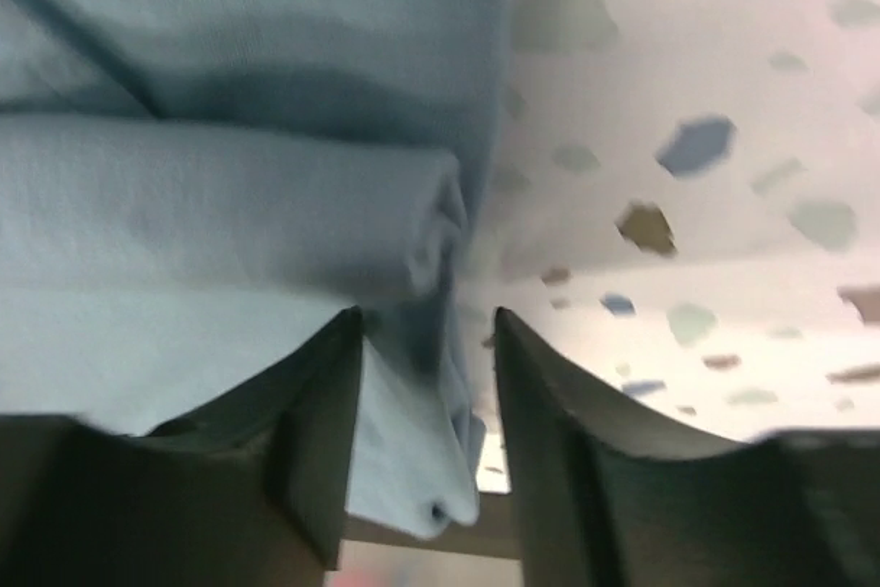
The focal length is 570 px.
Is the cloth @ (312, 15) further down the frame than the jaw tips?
no
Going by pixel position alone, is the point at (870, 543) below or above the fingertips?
below
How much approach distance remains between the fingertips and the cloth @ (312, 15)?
0.009 meters
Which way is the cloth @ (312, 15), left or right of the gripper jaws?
left
